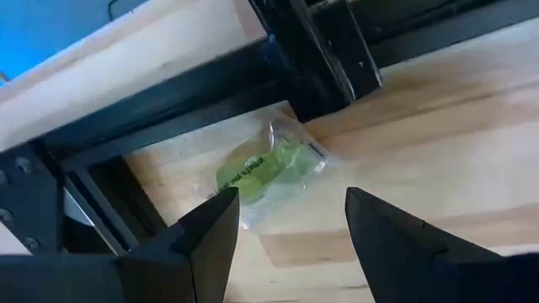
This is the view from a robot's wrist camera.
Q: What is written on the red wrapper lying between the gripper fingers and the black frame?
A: The wrapper there is clear and green, not red, and its small print is too blurry to read.
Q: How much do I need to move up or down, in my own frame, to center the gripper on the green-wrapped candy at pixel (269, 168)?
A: up 0.9 cm
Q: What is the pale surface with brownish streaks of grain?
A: A wooden surface
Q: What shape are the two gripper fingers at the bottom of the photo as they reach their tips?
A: Tapered, narrowing to the tips
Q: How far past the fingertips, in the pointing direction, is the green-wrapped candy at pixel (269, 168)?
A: 1.2 cm
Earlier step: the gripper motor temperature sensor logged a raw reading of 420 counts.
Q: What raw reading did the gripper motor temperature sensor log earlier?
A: 420 counts
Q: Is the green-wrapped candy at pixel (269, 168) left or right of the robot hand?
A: left
